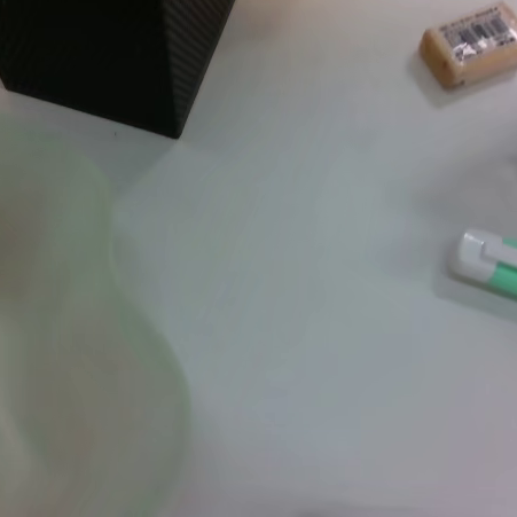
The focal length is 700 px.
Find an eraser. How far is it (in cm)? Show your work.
Location: (477, 45)
Edge pixels: (464, 17), (488, 81)
Size in pixels = sqrt((488 - 464)^2 + (81 - 17)^2) = 68 px
Physical size: about 2.5 cm
Distance from the camera = focal length * physical size / size in pixels = 700 * 2.5 / 68 = 25.7 cm
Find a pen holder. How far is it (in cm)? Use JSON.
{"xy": [101, 36], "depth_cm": 21.3}
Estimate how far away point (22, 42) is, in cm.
23.4
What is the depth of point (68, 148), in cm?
20.2
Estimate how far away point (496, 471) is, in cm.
21.3
